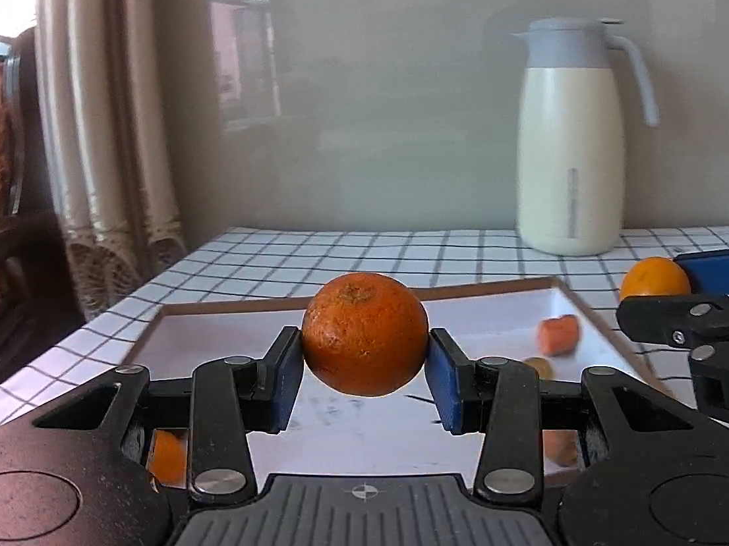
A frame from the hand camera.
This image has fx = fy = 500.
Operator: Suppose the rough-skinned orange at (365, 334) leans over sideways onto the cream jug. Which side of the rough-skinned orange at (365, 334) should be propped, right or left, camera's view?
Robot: right
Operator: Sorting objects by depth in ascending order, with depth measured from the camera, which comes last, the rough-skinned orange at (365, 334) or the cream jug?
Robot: the cream jug
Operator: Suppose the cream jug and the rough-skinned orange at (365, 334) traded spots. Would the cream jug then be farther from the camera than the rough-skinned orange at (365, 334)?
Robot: no
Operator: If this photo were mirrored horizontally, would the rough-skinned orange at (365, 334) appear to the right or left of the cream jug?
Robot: right
